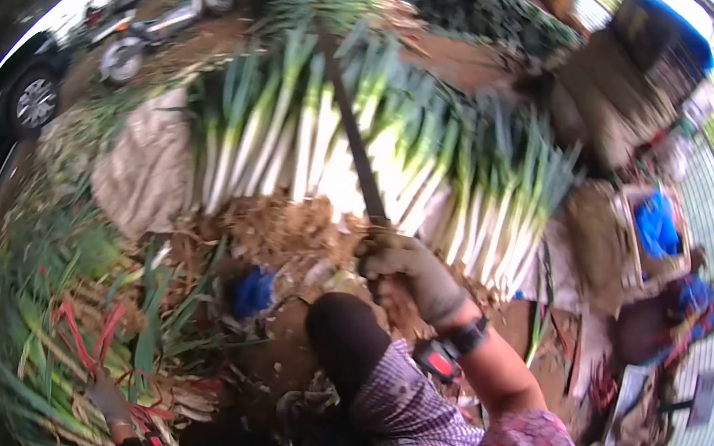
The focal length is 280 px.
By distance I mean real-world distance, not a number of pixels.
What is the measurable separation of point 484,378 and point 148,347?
79.1 centimetres

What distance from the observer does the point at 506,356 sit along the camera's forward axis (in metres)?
0.281

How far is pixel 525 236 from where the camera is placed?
82.0 cm

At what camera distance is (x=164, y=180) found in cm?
96.1

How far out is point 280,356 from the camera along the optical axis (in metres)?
0.749

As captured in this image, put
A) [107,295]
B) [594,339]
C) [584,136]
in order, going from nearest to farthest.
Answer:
1. [107,295]
2. [594,339]
3. [584,136]

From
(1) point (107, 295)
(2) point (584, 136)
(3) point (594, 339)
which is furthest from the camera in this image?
(2) point (584, 136)

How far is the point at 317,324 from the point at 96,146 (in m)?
1.512

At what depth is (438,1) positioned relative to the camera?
55.71 inches

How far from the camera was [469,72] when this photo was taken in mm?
1287

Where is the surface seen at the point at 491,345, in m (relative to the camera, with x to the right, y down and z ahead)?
(0.162, 0.147, 0.288)

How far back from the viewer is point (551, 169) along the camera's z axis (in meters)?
0.860

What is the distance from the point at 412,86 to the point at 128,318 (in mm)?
1200

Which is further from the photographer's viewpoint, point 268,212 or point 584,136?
point 584,136

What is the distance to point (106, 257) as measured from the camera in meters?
0.704

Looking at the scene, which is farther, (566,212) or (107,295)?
(566,212)

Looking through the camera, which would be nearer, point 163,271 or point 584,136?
point 163,271

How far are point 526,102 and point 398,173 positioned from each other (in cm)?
79.5

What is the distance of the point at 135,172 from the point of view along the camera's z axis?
3.081ft

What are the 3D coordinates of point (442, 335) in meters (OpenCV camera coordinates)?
(0.103, 0.134, 0.307)

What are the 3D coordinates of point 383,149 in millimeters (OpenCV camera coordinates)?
(82, -223, 840)

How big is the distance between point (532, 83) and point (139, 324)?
5.957ft

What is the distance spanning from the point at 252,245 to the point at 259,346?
1.058 ft
